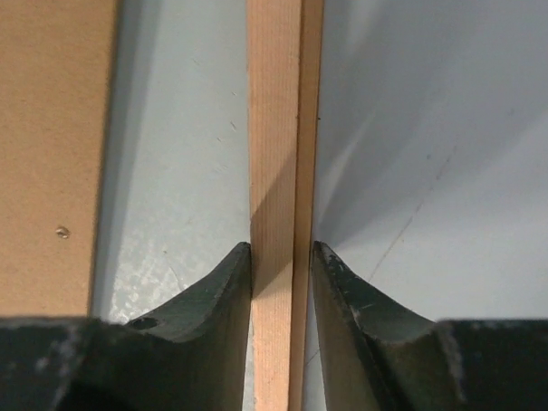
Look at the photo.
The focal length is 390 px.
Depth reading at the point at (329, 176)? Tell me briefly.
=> Depth: 138 millimetres.
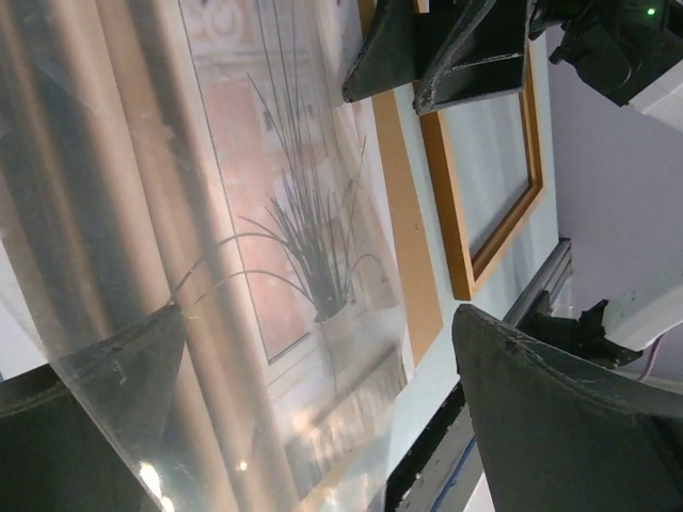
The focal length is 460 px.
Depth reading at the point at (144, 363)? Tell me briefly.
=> Depth: 112 millimetres.
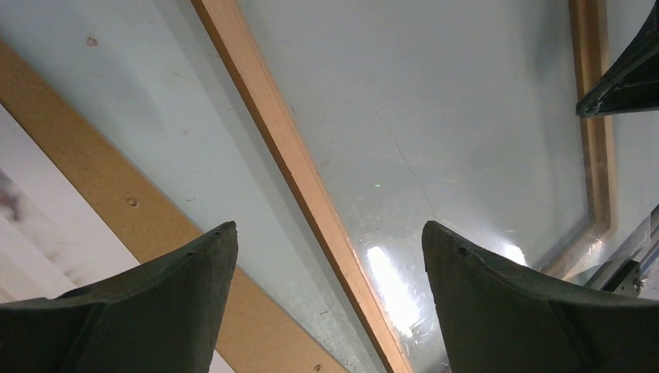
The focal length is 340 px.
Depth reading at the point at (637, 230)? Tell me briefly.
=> Depth: 484 millimetres.
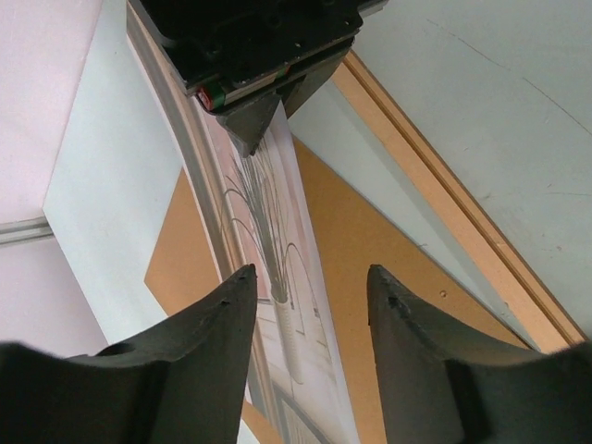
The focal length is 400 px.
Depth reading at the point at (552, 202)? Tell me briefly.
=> Depth: 223 millimetres.
